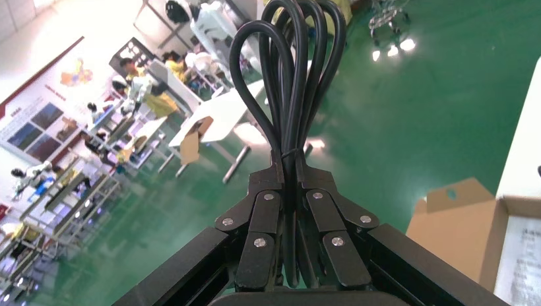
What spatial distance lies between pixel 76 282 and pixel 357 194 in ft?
11.448

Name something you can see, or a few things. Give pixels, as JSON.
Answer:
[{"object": "thick black coiled power cord", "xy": [289, 68]}]

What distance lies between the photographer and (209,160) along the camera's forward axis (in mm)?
3363

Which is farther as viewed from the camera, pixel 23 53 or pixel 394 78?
pixel 23 53

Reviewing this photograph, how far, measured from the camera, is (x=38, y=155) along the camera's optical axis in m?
5.111

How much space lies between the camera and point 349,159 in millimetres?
1934

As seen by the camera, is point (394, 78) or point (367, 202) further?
point (394, 78)

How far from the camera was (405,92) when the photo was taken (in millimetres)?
2038

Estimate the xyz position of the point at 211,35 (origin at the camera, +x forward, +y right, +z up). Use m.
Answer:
(2.379, -0.490, 0.974)

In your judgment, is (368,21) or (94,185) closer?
(368,21)

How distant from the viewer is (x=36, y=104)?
507.4cm

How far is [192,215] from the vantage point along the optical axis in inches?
109.07

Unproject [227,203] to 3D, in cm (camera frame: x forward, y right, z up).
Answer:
(252.0, -37.6, -44.5)

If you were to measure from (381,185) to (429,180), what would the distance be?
0.252m

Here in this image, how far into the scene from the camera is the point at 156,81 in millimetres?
3479

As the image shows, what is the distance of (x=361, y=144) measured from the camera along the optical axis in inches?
77.27

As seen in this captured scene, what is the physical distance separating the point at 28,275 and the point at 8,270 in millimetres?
272

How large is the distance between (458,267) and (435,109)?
155.4 centimetres
